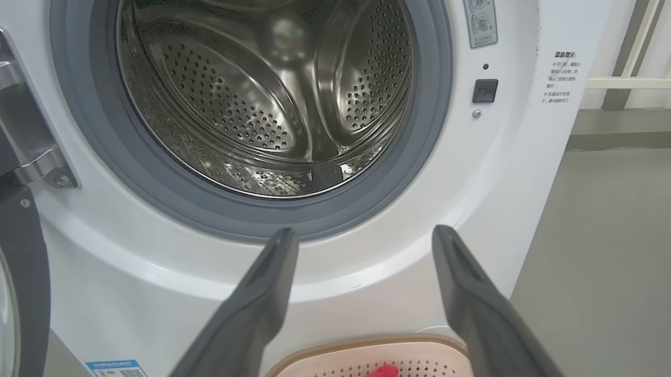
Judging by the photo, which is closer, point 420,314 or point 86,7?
point 86,7

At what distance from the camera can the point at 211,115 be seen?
0.698 meters

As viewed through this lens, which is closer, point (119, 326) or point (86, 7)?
point (86, 7)

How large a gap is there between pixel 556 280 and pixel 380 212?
578 millimetres

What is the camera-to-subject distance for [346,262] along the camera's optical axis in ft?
1.361

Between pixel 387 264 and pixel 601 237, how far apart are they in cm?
76.1

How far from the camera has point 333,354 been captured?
17.85 inches

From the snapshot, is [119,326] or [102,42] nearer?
[102,42]

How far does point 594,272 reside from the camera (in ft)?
2.339

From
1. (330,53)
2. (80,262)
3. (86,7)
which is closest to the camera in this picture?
(86,7)

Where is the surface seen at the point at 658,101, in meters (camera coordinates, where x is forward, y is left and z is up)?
(1.304, -1.388, 0.384)

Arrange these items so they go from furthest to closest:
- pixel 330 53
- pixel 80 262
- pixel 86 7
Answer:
pixel 330 53
pixel 80 262
pixel 86 7

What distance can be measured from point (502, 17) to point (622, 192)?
41.72 inches

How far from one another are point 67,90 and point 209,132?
1.372 ft

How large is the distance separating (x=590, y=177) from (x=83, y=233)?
4.432 feet

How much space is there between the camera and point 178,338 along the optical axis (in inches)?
17.28

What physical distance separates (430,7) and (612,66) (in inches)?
57.81

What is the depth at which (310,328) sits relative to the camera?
1.463ft

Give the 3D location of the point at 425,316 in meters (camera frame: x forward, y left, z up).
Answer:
(0.453, -0.127, -0.180)

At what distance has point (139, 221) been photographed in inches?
14.49

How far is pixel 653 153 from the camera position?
119.0 centimetres

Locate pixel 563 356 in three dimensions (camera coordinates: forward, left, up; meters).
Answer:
(0.544, -0.408, -0.301)

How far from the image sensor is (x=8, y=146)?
0.279 metres
